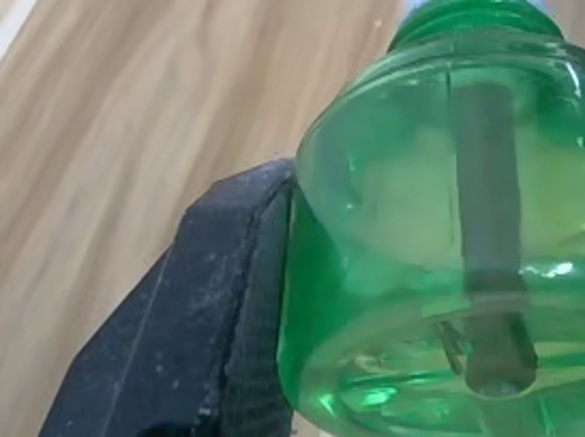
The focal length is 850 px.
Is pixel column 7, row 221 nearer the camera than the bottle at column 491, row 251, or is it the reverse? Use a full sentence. Pixel column 7, row 221 and the bottle at column 491, row 251 differ in depth, and the closer of them is the bottle at column 491, row 251.
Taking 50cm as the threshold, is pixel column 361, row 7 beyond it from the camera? no
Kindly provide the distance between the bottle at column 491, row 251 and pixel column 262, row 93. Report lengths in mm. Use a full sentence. Measured in 3D, the distance from the bottle at column 491, row 251 to pixel column 262, row 93 is 242mm.
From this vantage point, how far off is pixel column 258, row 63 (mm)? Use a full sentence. Pixel column 258, row 63 appears at a camera distance of 315mm.
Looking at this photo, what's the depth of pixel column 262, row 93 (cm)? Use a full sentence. The distance between the lens and pixel column 262, row 93 is 30.7cm.
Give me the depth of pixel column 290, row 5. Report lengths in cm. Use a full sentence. Pixel column 290, row 5 appears at a camera distance of 33.2cm.
